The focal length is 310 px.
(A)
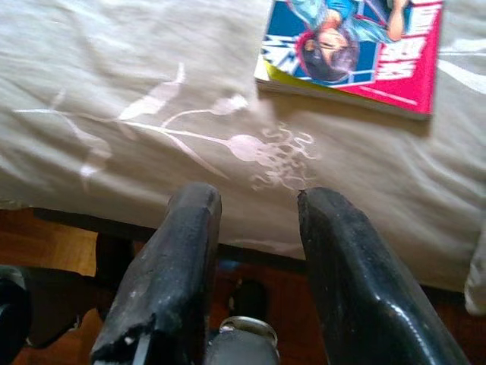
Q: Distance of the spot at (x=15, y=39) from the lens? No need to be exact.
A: 271 mm
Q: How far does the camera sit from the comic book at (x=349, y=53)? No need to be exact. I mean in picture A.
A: 253 mm
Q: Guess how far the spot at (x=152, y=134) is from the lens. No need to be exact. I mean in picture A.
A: 254 mm
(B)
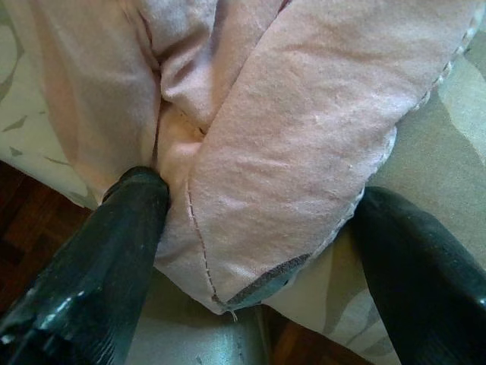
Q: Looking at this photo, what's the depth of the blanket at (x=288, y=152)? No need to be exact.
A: 78 mm
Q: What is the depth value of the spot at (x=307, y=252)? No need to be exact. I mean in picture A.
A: 93 mm
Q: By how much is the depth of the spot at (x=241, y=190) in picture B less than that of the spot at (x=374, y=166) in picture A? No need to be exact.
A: 163 mm
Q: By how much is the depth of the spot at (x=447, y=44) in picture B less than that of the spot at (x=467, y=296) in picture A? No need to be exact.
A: 169 mm
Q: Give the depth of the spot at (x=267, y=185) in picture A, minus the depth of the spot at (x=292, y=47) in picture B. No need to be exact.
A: 176 mm
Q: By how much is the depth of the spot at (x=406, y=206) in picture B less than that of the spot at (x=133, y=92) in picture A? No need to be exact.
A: 178 mm
